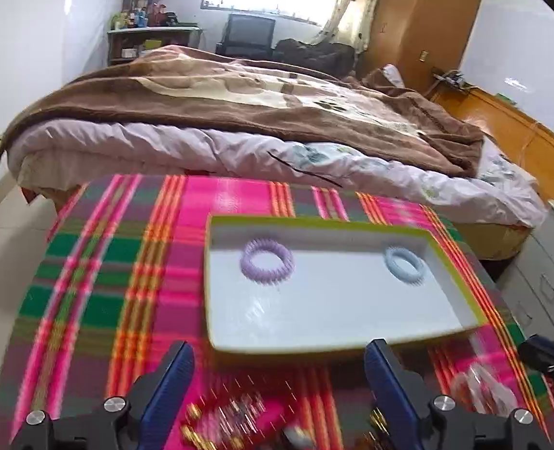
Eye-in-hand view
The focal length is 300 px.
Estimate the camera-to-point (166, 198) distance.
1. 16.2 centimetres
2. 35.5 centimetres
2
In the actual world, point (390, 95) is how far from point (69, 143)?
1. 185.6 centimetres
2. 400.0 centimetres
1
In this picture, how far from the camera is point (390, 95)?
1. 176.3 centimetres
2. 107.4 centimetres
1
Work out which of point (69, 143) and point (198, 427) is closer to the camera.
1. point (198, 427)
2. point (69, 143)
1
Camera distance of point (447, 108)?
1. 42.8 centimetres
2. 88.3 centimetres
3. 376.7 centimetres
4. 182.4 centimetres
4
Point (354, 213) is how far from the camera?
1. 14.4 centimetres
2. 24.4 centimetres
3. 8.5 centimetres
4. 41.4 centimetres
4
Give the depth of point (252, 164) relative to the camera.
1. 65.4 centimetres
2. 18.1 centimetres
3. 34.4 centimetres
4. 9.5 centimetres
1
